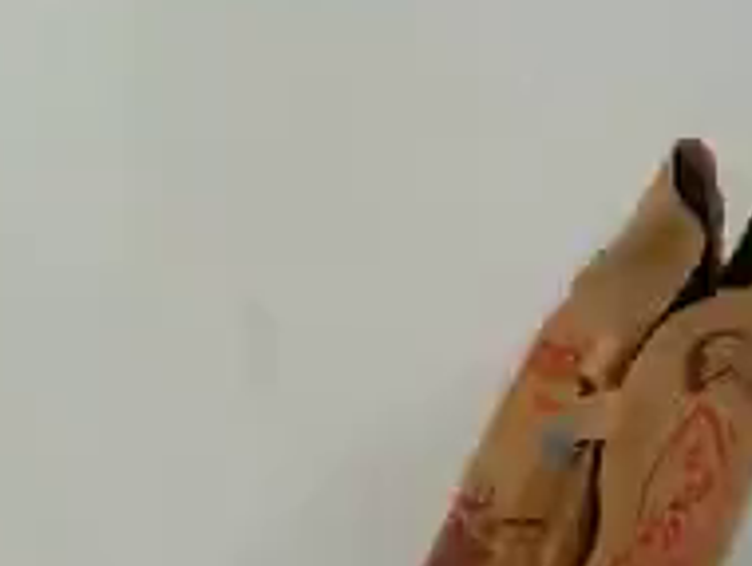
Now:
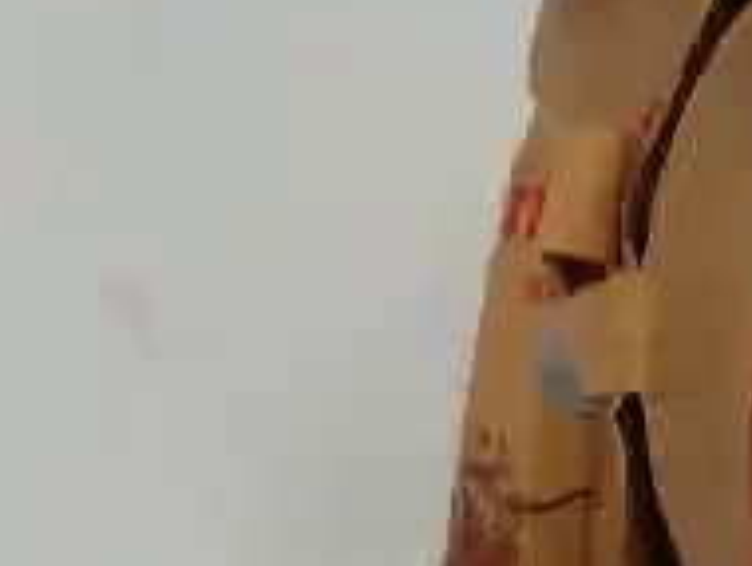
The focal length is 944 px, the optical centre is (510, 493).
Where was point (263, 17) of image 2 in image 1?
[415, 193]
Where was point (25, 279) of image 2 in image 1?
[203, 301]
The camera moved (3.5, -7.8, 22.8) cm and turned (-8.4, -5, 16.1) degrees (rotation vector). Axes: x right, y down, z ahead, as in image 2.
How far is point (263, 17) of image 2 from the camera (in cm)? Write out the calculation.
Match in image 1: (415, 193)
Lens distortion: small
Without the rotation = (415, 193) rotated by (8.4, 5, -16.1) degrees = (391, 67)
Disparity in x = 391 − 263 = 128 px
Pixels from centre = 391 − 510 = -119 px
Depth = (focal length × move right − pixels from centre × move ahead) / disparity = (944 × 3.5 − (-119) × 22.8) / 128 = (3304 − (-2713.2)) / 128 = 6017.2 / 128 = 47.0 cm
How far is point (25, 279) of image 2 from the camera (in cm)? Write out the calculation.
Match in image 1: (203, 301)
Lens distortion: small
Without the rotation = (203, 301) rotated by (8.4, 5, -16.1) degrees = (222, 244)
Disparity in x = 222 − 25 = 197 px
Pixels from centre = 222 − 510 = -288 px
Depth = (focal length × move right − pixels from centre × move ahead) / disparity = (944 × 3.5 − (-288) × 22.8) / 197 = (3304 − (-6566.4)) / 197 = 9870.4 / 197 = 50.1 cm
